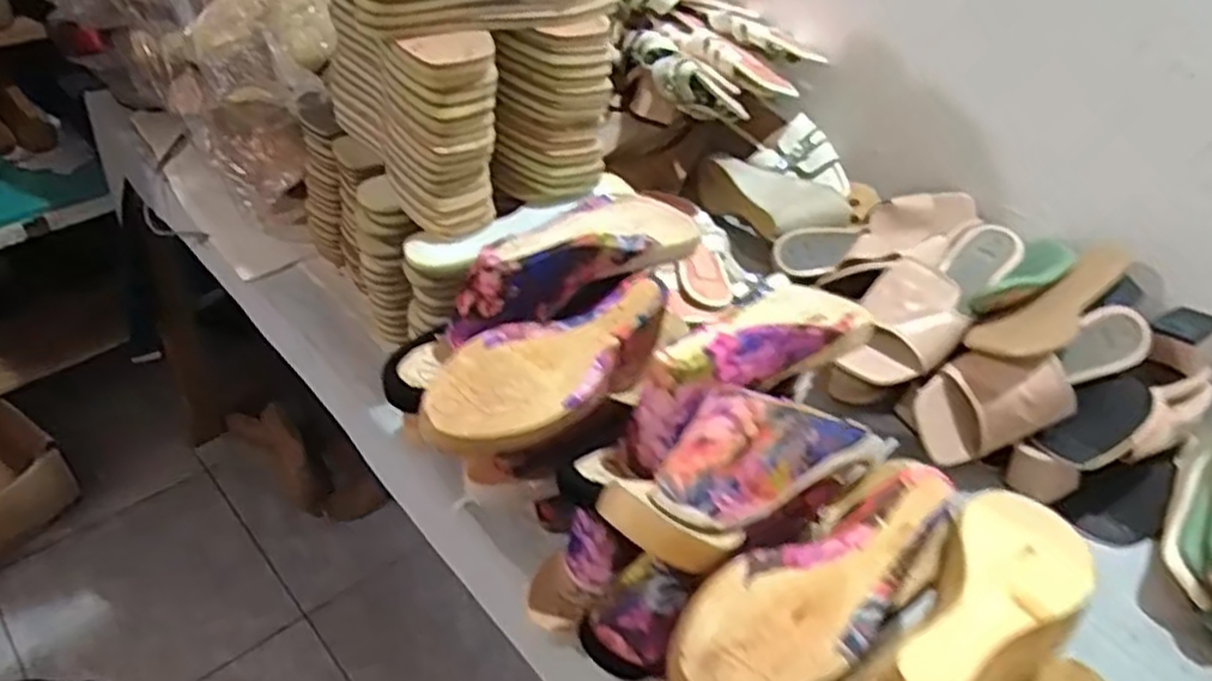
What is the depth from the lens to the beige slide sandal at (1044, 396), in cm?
78.9
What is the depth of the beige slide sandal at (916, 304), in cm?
82.7
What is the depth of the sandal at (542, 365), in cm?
58.6
